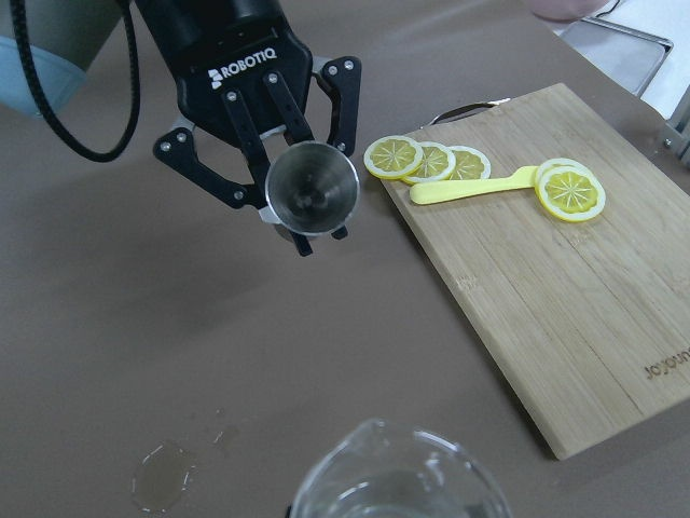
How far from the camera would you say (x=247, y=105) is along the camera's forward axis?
27.6cm

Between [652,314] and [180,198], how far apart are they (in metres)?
0.435

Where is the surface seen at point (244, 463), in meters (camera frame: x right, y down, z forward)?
(-0.072, 0.146, 0.352)

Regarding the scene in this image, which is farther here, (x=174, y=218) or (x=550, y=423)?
(x=174, y=218)

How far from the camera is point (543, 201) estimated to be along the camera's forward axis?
440 millimetres

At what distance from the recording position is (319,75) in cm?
29.6

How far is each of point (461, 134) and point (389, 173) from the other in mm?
97

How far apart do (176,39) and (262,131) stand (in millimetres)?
62

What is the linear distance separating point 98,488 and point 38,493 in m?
0.043

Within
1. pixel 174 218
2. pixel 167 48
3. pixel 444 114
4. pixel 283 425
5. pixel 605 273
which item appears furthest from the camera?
pixel 444 114

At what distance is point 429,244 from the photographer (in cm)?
43.4

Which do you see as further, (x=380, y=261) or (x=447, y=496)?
(x=380, y=261)

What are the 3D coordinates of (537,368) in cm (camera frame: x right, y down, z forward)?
(13.9, 8.1, 36.4)

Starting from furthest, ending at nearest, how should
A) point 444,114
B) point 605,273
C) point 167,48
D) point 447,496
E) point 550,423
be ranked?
point 444,114 → point 605,273 → point 550,423 → point 447,496 → point 167,48

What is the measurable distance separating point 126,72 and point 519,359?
0.583 metres

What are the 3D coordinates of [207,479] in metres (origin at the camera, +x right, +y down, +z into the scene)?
(-0.097, 0.155, 0.348)

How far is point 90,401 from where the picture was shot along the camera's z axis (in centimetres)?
38.5

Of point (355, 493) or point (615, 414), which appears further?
point (615, 414)

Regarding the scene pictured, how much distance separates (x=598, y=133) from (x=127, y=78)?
557mm

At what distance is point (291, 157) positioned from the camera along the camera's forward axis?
0.851ft

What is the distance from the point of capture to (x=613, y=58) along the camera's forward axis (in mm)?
715

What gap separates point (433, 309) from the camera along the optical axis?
0.416m

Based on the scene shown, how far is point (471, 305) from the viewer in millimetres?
397
